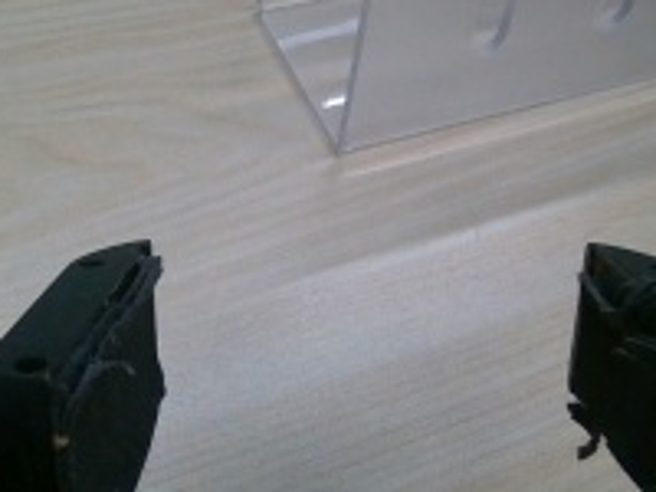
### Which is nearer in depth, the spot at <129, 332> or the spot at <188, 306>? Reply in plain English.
Between the spot at <129, 332> and the spot at <188, 306>, the lens is nearest to the spot at <129, 332>.

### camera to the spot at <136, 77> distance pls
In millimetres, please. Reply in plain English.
In this image, the depth of the spot at <136, 77> is roughly 206 mm.

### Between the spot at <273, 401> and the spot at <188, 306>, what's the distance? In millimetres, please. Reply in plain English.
A straight line from the spot at <273, 401> to the spot at <188, 306> would be 30 mm long.

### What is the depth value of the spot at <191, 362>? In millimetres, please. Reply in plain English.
In camera coordinates, the spot at <191, 362> has a depth of 155 mm.

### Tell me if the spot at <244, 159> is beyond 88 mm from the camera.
Yes

